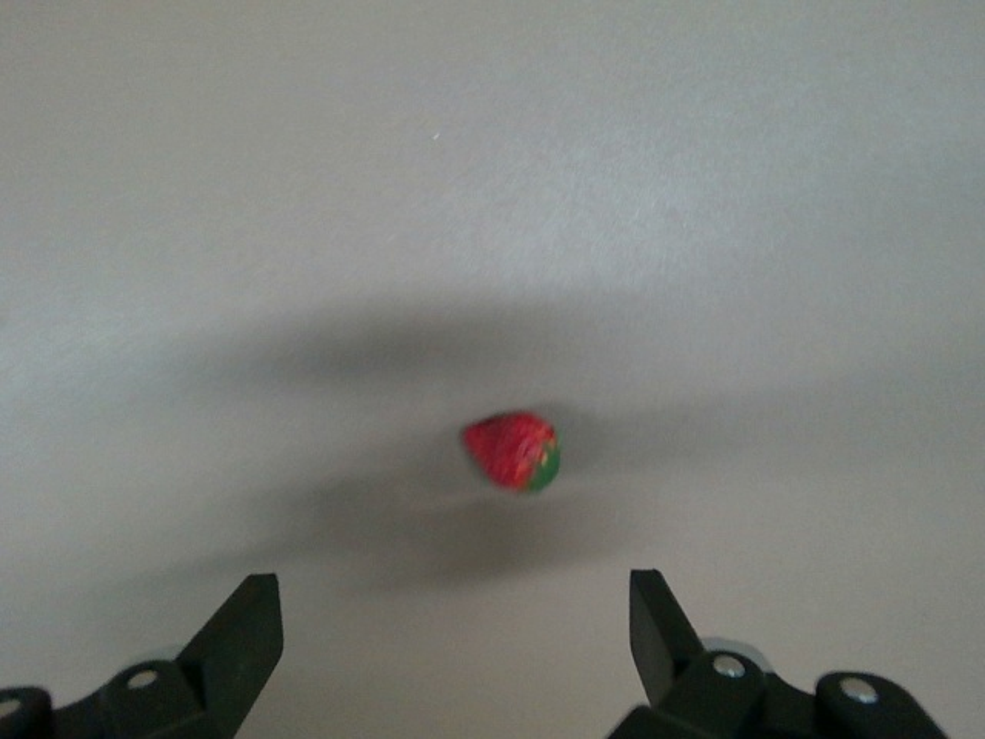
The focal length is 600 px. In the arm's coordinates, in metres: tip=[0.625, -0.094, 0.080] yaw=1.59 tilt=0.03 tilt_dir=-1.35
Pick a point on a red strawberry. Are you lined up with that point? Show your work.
Red strawberry: at (514, 447)
Where the gripper would land: (475, 487)
Offset right in the picture ≈ 0.016 m
Offset up in the picture ≈ 0.019 m
Picture right, in the arm's axes = (cos(yaw), sin(yaw)) = (cos(1.59), sin(1.59)) = (-0.019, 1.000)
Picture up, in the arm's axes = (-sin(yaw), cos(yaw)) = (-1.000, -0.019)
Move = offset right * picture right + offset up * picture up = 0.016 * (-0.019, 1.000) + 0.019 * (-1.000, -0.019) = (-0.019, 0.016) m
Target = tip + move = (0.625, -0.094) + (-0.019, 0.016) = (0.606, -0.078) m
Length of the move = sqrt((-0.019)^2 + 0.016^2) = 0.025 m
Lined up (within 0.02 m)? 0.025 >= 0.02, so no
